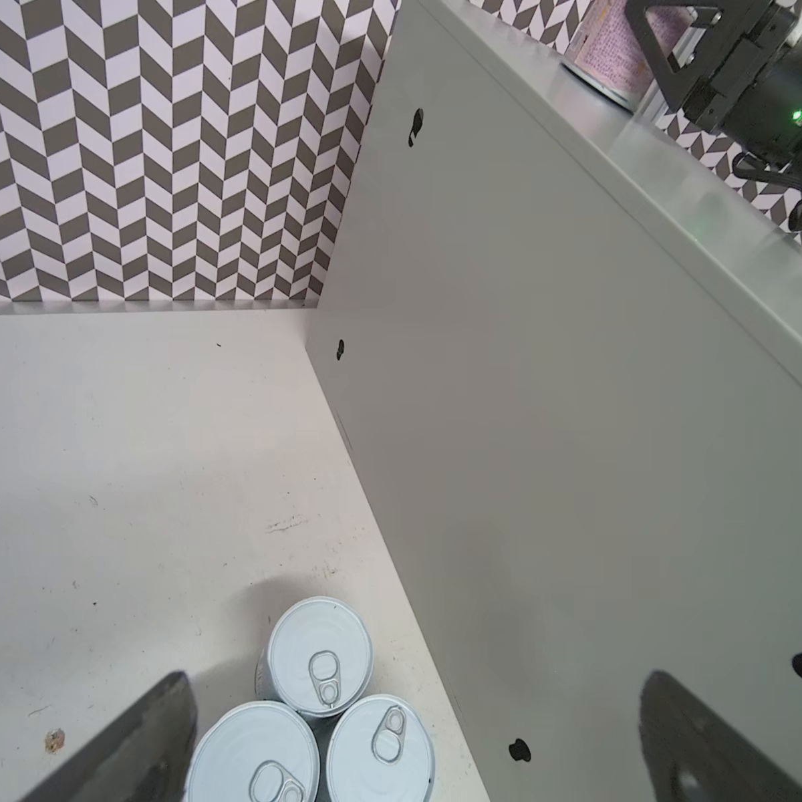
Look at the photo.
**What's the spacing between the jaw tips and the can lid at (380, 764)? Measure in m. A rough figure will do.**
0.24 metres.

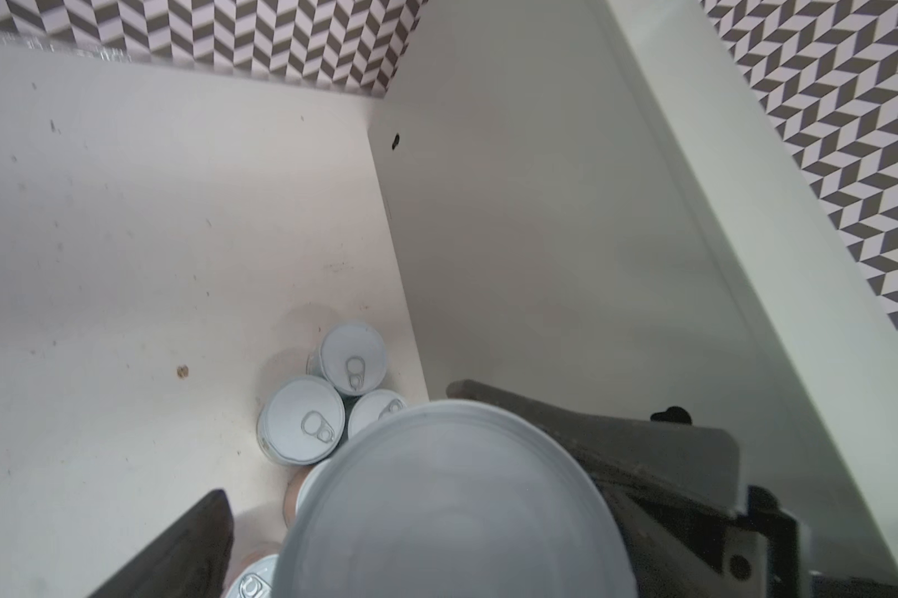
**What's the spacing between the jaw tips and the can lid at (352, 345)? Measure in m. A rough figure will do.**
0.30 metres.

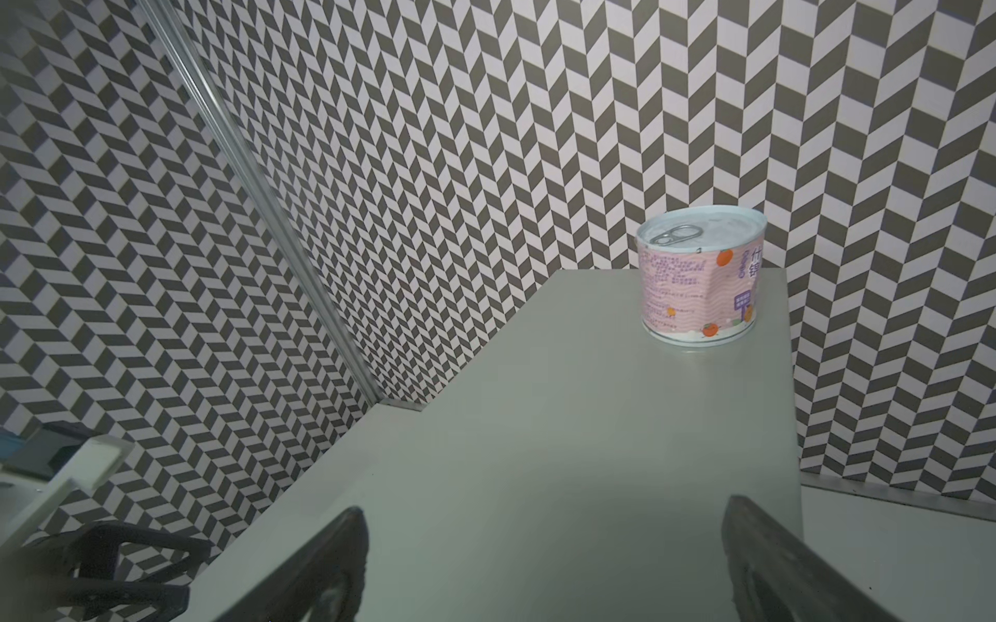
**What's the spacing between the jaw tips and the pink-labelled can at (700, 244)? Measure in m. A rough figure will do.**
0.17 metres.

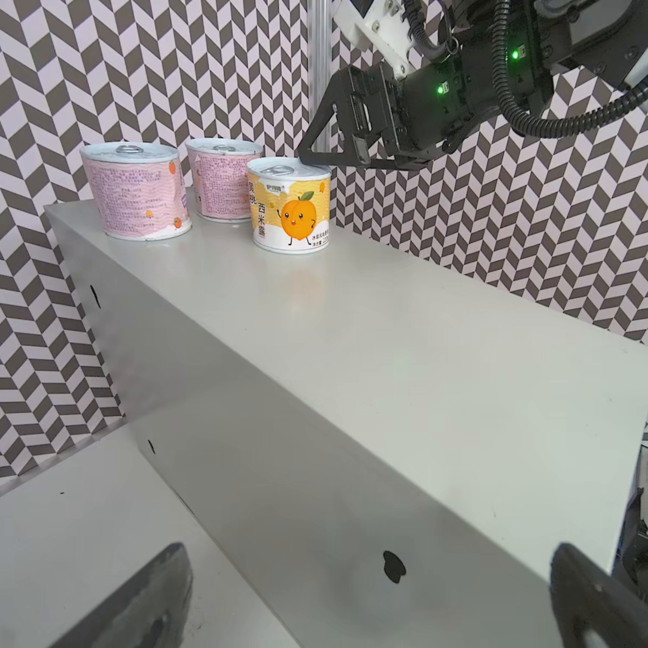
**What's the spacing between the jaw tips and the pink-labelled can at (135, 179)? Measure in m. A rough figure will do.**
0.33 metres.

